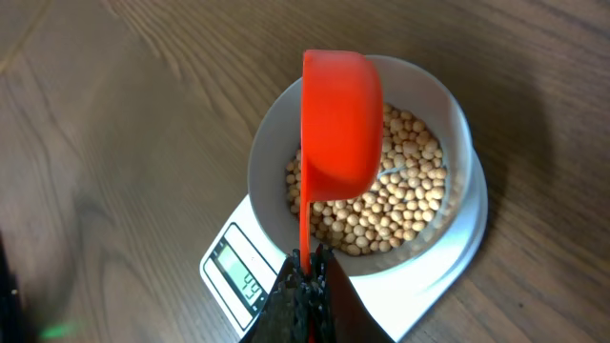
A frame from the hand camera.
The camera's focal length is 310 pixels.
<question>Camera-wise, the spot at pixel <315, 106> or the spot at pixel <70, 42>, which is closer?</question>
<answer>I'd say the spot at pixel <315, 106>.</answer>
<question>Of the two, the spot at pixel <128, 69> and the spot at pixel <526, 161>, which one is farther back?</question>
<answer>Farther: the spot at pixel <128, 69></answer>
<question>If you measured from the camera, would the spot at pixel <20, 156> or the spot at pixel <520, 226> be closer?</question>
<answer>I'd say the spot at pixel <520, 226>.</answer>
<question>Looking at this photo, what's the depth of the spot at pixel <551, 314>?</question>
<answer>Approximately 17.2 cm.</answer>
